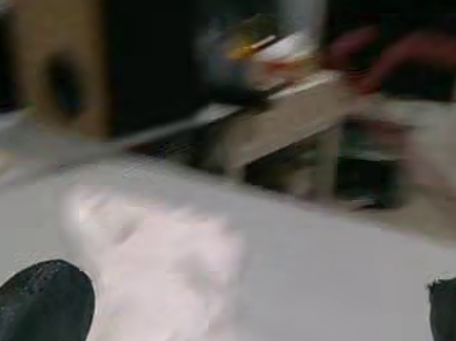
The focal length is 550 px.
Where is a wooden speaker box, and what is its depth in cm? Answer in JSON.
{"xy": [105, 24], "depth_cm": 80.8}
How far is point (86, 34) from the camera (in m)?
0.83
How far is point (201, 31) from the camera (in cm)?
94.9
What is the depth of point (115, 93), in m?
0.85
